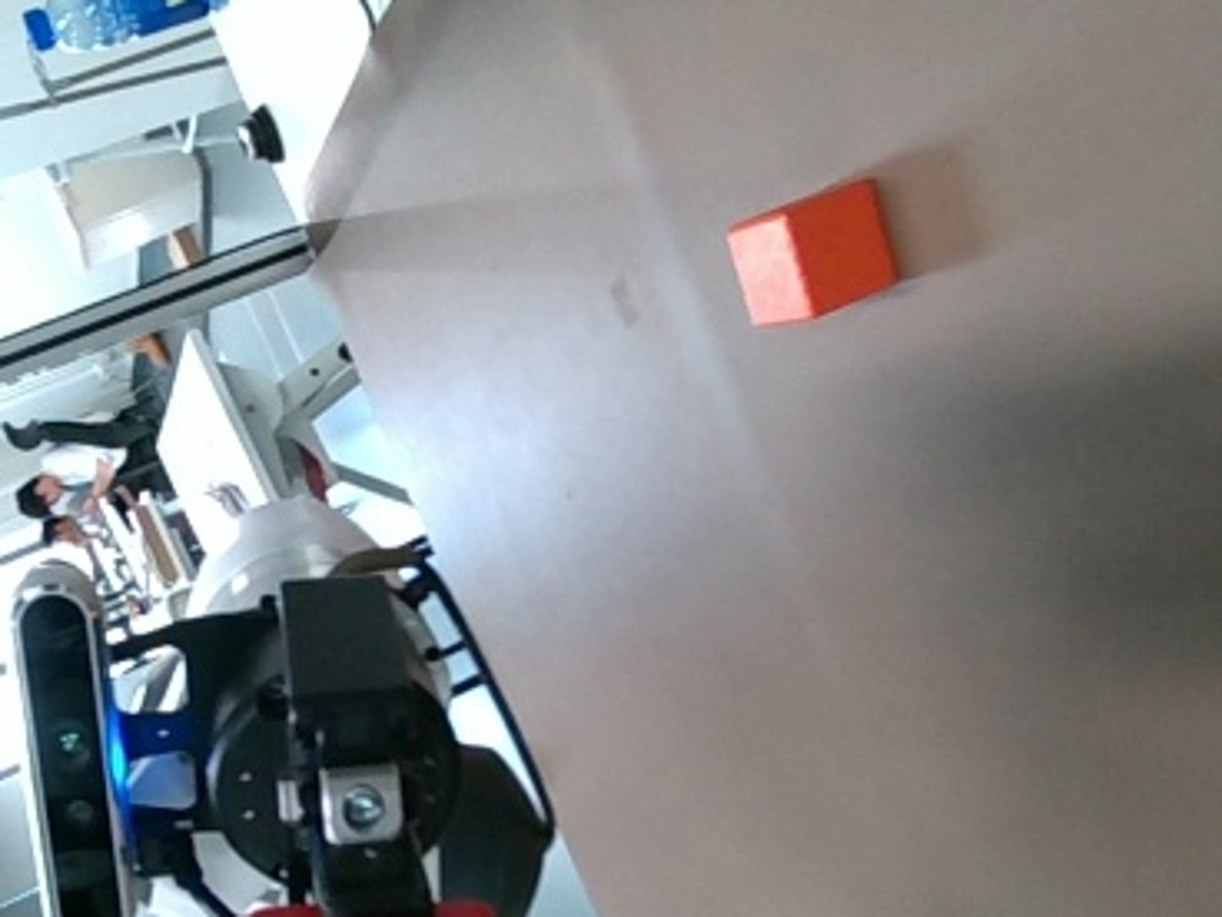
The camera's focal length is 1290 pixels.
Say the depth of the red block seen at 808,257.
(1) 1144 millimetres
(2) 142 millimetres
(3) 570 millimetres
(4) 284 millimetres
3
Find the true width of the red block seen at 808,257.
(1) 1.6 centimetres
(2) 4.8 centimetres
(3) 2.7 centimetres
2
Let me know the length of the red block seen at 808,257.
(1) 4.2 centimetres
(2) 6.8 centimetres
2
